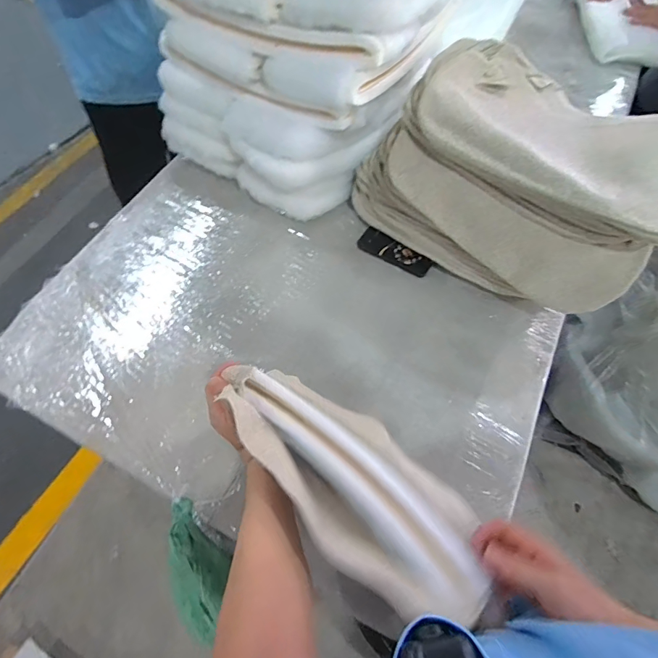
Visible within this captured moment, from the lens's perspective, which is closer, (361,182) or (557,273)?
(557,273)

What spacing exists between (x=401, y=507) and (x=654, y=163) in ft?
2.029

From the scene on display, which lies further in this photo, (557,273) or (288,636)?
(557,273)

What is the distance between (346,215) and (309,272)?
16.6cm

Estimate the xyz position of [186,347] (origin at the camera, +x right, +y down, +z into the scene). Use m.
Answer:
(-0.280, 0.036, 0.805)

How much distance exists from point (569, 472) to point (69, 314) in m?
1.510

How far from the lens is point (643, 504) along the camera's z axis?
1.239 meters

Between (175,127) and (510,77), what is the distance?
0.714 meters

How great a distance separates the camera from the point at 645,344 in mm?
1132

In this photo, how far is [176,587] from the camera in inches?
28.39

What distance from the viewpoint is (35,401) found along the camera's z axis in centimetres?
74.8

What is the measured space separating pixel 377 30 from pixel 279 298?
0.488 meters

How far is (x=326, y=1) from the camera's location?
0.622 m

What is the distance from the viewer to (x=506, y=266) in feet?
2.356

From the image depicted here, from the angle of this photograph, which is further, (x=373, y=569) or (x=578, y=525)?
(x=578, y=525)

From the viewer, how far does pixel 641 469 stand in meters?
1.168

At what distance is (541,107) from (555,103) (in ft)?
0.146

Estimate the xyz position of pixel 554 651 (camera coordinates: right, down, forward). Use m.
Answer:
(0.168, 0.240, 0.305)

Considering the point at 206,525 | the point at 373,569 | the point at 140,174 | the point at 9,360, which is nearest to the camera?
the point at 373,569

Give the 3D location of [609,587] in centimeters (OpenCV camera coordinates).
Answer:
(79.3, 73.1, 115.8)

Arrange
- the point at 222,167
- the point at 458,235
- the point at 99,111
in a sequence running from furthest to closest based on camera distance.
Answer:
1. the point at 99,111
2. the point at 222,167
3. the point at 458,235

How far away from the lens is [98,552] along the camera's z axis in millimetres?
1311

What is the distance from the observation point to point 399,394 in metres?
0.737
